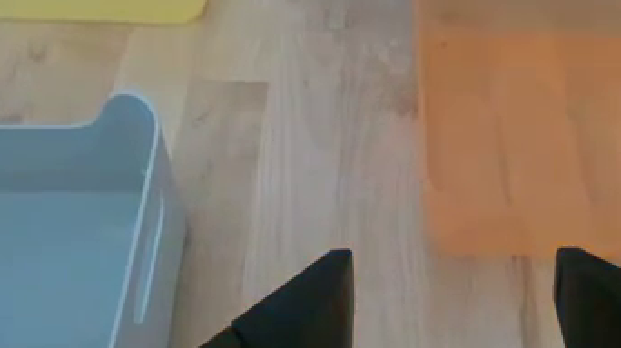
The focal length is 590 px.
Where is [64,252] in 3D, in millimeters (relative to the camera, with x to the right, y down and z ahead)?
(-123, 40, 318)

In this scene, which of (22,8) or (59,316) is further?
(22,8)

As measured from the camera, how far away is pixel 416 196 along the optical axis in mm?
323

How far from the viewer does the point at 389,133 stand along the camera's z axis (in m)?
0.346

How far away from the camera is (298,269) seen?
0.306m

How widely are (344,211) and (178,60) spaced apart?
151mm

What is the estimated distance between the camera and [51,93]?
0.379 metres

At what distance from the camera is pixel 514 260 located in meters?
0.297

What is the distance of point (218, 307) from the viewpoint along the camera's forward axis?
0.299m

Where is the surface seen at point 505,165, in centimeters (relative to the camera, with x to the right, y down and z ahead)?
(11.2, -0.5, 32.7)

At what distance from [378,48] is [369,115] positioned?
55mm

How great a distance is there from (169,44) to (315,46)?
0.093 m

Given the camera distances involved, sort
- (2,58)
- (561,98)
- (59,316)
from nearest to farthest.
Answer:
(59,316)
(561,98)
(2,58)

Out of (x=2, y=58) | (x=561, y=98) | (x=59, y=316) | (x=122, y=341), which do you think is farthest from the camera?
(x=2, y=58)

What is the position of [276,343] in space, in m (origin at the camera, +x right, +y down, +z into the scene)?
(-0.004, 0.020, 0.072)

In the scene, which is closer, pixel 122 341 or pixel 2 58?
pixel 122 341

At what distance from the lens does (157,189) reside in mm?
257

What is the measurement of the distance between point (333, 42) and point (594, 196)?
190mm

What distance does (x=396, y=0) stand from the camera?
402mm

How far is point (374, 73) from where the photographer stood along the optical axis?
37.0cm

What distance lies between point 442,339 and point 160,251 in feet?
0.448

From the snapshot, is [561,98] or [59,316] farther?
[561,98]

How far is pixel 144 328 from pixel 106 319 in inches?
2.21
